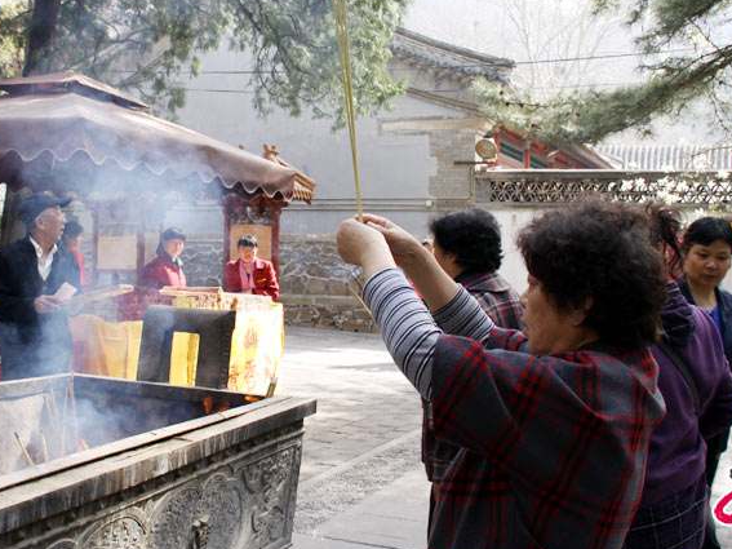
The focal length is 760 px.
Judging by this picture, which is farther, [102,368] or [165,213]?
[165,213]

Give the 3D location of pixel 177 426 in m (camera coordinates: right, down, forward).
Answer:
(-0.58, 0.47, 2.37)

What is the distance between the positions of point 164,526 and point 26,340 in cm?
292

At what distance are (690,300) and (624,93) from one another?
16.5 feet

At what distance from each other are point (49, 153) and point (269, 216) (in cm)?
695

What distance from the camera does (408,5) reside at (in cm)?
1095

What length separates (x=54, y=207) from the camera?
4.68m

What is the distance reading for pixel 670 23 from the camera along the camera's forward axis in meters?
6.29

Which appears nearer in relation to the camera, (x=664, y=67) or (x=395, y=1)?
(x=664, y=67)

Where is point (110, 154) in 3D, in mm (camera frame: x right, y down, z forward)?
(-1785, -839, 5390)

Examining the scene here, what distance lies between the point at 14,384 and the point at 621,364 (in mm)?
2598

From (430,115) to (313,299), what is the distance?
14.2ft

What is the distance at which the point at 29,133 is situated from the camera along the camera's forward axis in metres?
5.19

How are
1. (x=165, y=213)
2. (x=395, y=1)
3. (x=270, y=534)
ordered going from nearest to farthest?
(x=270, y=534) → (x=395, y=1) → (x=165, y=213)

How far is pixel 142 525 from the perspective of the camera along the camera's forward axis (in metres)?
2.04

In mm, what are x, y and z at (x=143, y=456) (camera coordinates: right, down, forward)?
(-594, 488, 2056)

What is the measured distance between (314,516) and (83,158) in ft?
10.4

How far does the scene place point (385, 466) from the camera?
542 centimetres

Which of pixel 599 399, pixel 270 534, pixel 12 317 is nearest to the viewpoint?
pixel 599 399

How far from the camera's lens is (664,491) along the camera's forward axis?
5.70 feet

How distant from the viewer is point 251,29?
1091 cm

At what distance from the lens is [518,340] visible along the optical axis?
5.49 feet
